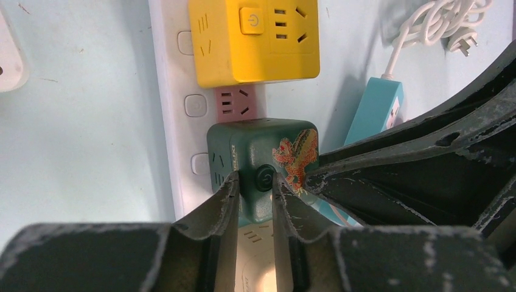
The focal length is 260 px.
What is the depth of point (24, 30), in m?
0.154
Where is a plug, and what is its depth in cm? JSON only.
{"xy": [463, 39], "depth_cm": 36.7}
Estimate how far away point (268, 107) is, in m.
0.247
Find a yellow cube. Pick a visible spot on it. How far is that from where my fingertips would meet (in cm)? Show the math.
Where the fingertips would meet: at (257, 179), depth ≈ 14.9 cm
Yellow cube: at (255, 36), depth ≈ 13.3 cm
Ahead = object depth − fingertip depth = 13.3 − 14.9 = -1.6 cm
Right of the fingertips ≈ -0.1 cm
Down from the fingertips ≈ -7.5 cm
Total distance = √(ahead² + right² + down²) = √((-1.6)² + (-0.1)² + (-7.5)²) = 7.7 cm
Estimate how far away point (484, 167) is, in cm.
10.6
